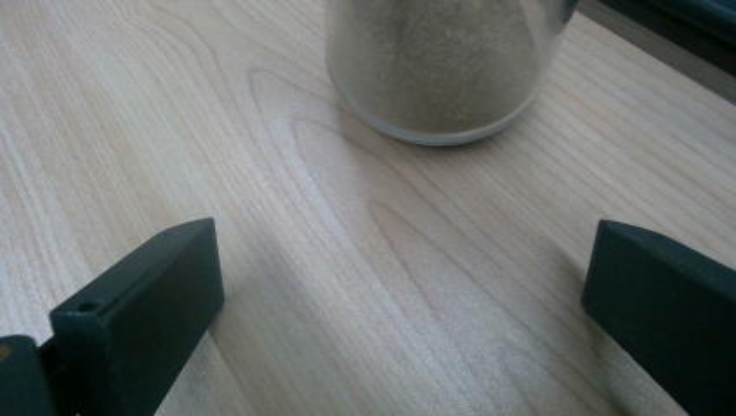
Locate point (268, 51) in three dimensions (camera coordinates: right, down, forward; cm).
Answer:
(-3.6, -5.8, 13.8)

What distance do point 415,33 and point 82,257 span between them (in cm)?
10.6

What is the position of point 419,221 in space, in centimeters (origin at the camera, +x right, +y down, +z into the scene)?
(1.5, 0.4, 10.8)

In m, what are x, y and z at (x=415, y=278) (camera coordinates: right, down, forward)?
(0.013, 0.019, 0.101)

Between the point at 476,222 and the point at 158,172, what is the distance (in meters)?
0.10

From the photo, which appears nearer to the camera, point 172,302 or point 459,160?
point 172,302

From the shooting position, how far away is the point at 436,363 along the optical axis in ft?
0.30

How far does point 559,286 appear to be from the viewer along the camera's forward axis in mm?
99

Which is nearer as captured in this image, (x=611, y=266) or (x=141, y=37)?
(x=611, y=266)

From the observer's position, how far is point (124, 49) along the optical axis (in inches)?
5.48

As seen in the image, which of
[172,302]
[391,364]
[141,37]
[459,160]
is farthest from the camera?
[141,37]

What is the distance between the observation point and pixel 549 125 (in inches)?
4.81

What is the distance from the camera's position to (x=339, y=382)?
90 mm

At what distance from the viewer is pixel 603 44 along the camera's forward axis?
13.8 cm

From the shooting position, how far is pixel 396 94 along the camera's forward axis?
0.10 m

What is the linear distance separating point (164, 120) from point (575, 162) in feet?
0.43

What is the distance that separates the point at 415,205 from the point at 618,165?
65 millimetres

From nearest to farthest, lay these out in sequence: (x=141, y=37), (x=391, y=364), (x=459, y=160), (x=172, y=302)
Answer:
(x=172, y=302), (x=391, y=364), (x=459, y=160), (x=141, y=37)

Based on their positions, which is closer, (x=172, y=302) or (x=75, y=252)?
(x=172, y=302)

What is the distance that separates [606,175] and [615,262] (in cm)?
4.9

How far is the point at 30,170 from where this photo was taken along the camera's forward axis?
11.6 cm

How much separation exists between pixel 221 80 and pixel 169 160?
1.37 inches

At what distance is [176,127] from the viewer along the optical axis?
123 millimetres
